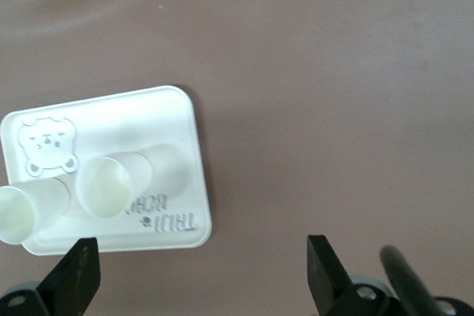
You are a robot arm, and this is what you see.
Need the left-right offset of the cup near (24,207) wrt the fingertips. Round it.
Left by 25 cm
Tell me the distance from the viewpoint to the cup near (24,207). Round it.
46 cm
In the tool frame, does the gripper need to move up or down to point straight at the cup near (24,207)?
Down
